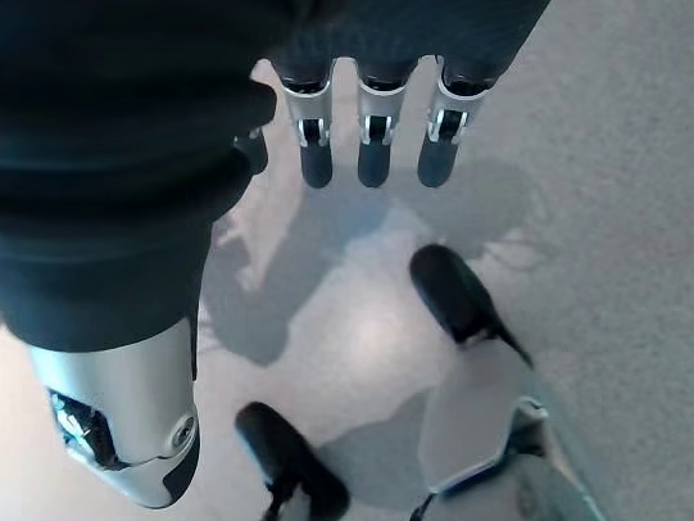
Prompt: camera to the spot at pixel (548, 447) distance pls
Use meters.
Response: approximately 0.193m

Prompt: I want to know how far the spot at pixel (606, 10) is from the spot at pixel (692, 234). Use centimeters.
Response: approximately 26.8cm

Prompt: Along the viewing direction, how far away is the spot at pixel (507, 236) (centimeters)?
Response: approximately 50.9cm

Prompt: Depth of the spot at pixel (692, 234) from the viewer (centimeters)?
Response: approximately 46.0cm

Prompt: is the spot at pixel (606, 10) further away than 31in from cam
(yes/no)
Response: no

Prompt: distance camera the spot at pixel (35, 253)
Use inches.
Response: approximately 2.4in

